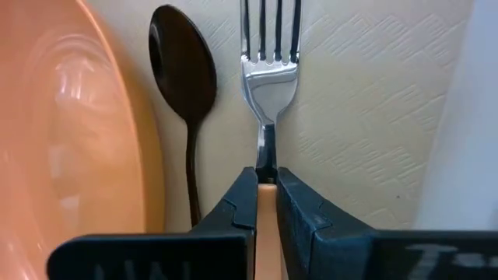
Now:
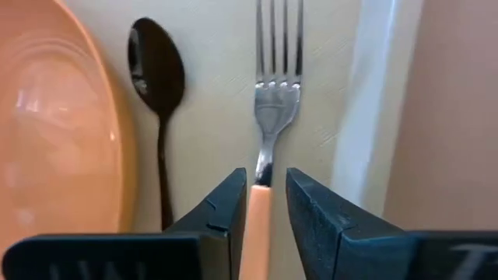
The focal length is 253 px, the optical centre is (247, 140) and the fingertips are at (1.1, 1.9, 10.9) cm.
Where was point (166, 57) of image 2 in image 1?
[190, 46]
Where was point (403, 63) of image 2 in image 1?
out of view
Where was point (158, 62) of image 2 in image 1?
[180, 54]
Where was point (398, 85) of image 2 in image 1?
out of view
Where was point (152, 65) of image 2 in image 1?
[174, 57]
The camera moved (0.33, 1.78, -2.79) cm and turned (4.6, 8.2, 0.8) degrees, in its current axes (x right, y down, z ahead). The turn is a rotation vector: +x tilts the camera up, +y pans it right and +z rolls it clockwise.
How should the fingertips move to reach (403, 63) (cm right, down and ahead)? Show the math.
In image 1: out of view, so can't triangulate
Depth ≈ 11.0 cm
Right of the camera = (x − centre x) × depth / focal length = (403 − 247) × 11.0 / 253 = 6.8 cm
Down from the camera = (y − centre y) × depth / focal length = (63 − 140) × 11.0 / 253 = -3.3 cm
From the fingertips = (right, down, depth) − fingertips = (6.8, -3.3, 11.0) − (1.1, 1.9, 10.9) = (5.7, -5.2, 0.1) cm
Between the fingers? no
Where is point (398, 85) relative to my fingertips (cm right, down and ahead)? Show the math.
In image 1: out of view, so can't triangulate
Depth ≈ 11.2 cm
Right of the camera = (x − centre x) × depth / focal length = (398 − 247) × 11.2 / 253 = 6.7 cm
Down from the camera = (y − centre y) × depth / focal length = (85 − 140) × 11.2 / 253 = -2.4 cm
From the fingertips = (right, down, depth) − fingertips = (6.7, -2.4, 11.2) − (1.1, 1.9, 10.9) = (5.6, -4.3, 0.3) cm
Between the fingers? no
